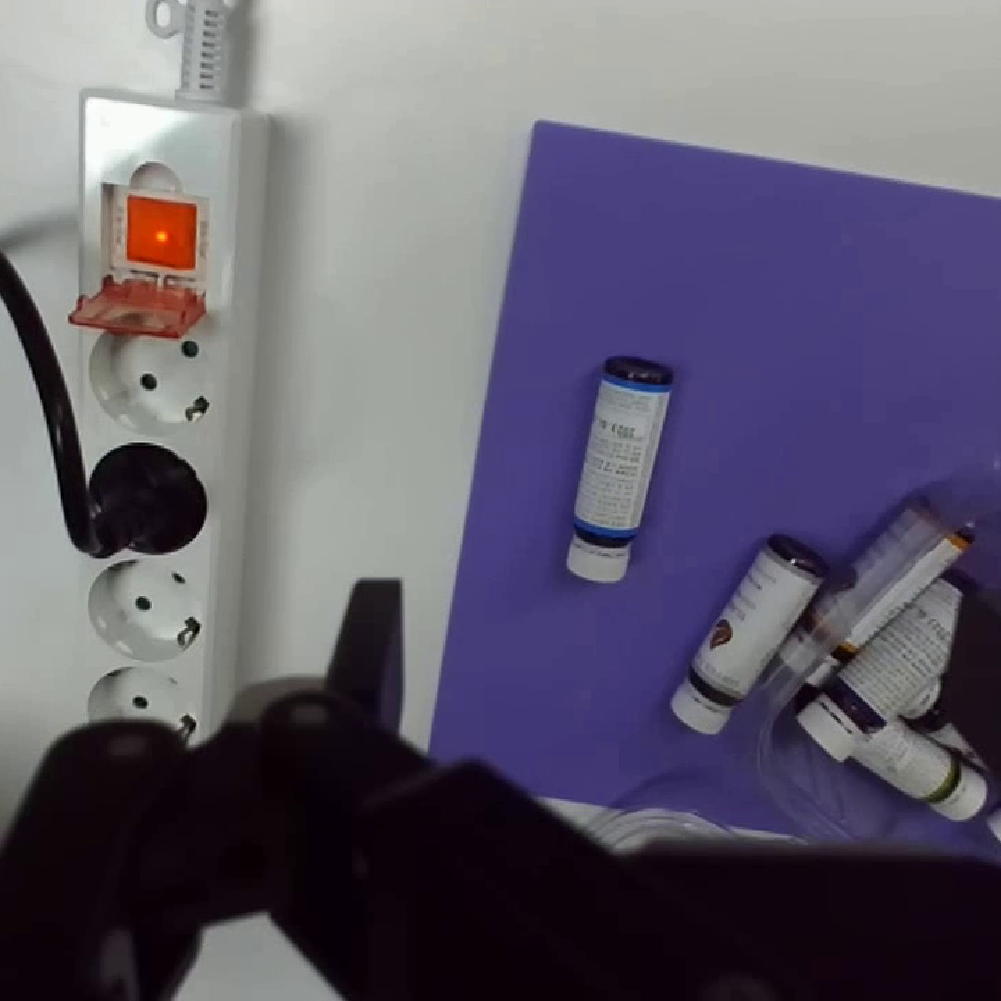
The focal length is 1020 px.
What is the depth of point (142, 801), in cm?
9.9
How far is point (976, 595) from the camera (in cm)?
15.0
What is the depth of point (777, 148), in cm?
33.5
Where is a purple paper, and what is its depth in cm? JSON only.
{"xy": [871, 314], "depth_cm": 35.1}
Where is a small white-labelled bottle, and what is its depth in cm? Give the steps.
Pixel: (784, 574)
Endpoints: (690, 726), (804, 544)
Size in the image = √((804 − 690)² + (726 − 544)²) = 215 px
Physical size ≈ 8.1 cm
Distance = focal length × physical size / size in the image = 1020 × 8.1 / 215 = 38.4 cm
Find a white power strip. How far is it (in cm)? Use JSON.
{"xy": [173, 150], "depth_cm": 30.3}
